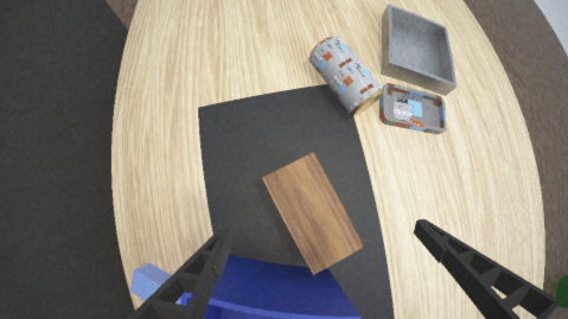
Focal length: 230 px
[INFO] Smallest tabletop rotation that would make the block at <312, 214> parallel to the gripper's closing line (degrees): 63 degrees
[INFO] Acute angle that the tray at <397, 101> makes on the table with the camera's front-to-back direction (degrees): 80 degrees
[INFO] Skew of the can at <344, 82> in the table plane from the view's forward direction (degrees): 31 degrees
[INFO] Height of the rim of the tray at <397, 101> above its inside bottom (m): 0.012 metres
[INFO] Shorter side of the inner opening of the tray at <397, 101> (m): 0.058 metres
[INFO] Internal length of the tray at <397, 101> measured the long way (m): 0.119 metres
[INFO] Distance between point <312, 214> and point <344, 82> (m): 0.189 metres
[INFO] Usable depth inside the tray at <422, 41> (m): 0.033 metres
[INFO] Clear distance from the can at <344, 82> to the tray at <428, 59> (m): 0.049 metres
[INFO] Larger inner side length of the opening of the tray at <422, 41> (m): 0.149 metres
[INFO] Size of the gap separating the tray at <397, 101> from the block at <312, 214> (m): 0.143 metres
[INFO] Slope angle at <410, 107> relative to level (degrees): 0 degrees
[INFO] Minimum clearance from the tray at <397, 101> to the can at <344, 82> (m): 0.011 metres
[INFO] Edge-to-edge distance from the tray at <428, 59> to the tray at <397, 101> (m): 0.019 metres
